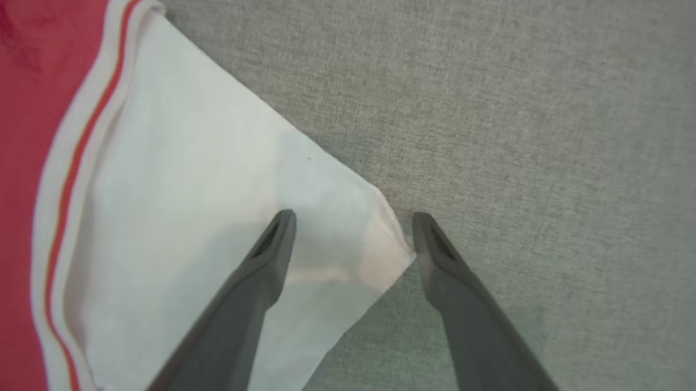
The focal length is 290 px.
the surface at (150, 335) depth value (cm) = 11.0
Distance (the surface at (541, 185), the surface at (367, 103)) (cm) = 7.5
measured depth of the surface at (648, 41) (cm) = 11.4
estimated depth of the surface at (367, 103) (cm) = 10.7
